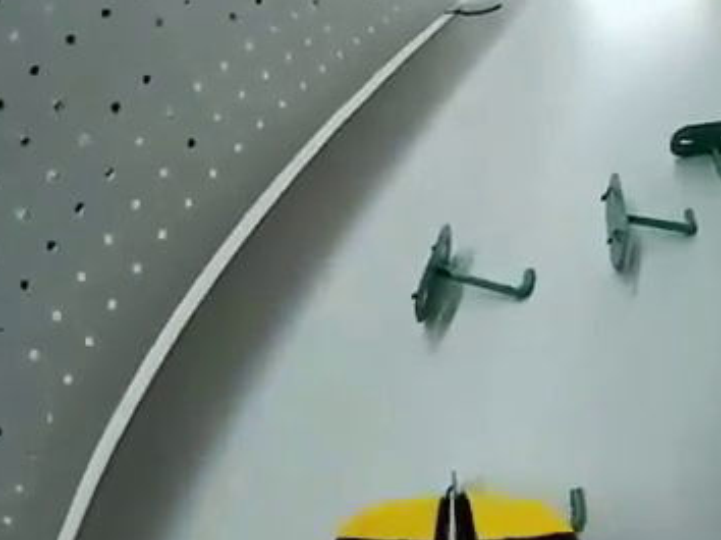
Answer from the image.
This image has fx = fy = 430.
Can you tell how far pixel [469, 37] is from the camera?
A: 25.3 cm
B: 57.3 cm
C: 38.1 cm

C: 38.1 cm

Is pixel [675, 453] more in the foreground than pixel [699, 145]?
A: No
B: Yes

B: Yes

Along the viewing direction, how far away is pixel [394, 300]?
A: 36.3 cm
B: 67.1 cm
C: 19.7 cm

C: 19.7 cm

